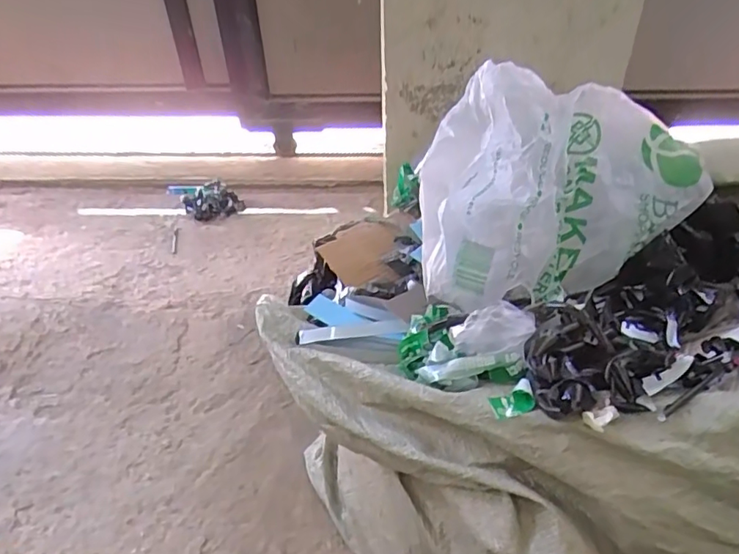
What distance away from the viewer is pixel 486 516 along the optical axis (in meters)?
0.526

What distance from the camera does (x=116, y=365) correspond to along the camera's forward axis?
1.042 metres

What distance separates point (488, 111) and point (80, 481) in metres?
0.795

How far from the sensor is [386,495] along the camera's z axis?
676 mm

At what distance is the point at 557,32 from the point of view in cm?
73.8

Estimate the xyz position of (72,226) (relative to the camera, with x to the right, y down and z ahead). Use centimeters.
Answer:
(-84.7, -14.6, 161.5)

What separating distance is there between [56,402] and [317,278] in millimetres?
534

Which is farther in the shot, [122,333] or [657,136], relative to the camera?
[122,333]

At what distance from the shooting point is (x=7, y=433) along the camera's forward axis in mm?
941

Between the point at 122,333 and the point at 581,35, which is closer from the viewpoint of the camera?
the point at 581,35

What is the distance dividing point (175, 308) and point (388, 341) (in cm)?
66.3

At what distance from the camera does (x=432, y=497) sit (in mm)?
641

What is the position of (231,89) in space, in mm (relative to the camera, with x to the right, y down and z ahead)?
(-499, -677, 2042)

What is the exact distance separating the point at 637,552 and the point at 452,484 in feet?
0.549

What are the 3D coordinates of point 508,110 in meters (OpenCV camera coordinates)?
(0.142, -0.170, 0.576)

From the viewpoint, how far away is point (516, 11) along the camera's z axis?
74.4cm

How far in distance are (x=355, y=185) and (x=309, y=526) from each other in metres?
1.145

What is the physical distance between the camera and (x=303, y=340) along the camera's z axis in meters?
0.681

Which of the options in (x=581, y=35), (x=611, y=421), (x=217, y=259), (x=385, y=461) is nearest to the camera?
(x=611, y=421)

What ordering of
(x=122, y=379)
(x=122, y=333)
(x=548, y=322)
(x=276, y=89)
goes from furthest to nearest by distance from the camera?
1. (x=276, y=89)
2. (x=122, y=333)
3. (x=122, y=379)
4. (x=548, y=322)

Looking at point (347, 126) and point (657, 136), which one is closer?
point (657, 136)

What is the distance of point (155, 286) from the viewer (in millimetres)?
1270

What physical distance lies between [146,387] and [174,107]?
146.6cm
